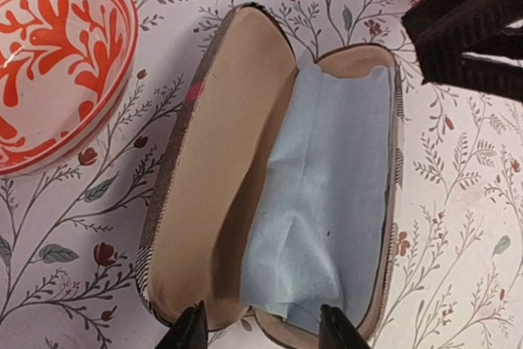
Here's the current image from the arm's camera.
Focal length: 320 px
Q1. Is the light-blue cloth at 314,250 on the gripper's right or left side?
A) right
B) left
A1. A) right

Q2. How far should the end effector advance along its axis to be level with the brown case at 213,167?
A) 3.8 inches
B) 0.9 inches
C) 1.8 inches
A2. C) 1.8 inches

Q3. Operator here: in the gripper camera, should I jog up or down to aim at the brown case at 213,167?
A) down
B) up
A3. B) up

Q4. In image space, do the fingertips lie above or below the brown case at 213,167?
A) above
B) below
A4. B) below

